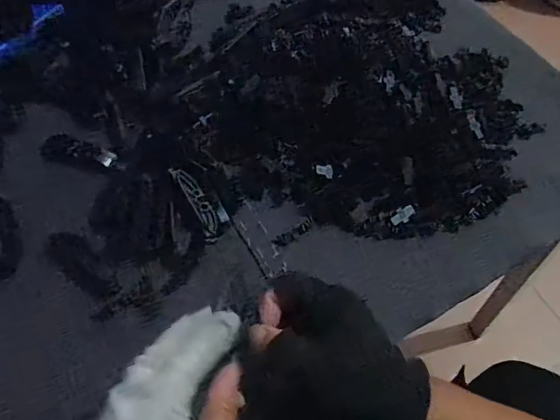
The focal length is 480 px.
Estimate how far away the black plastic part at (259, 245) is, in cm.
42.5
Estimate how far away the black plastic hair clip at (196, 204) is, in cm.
42.6
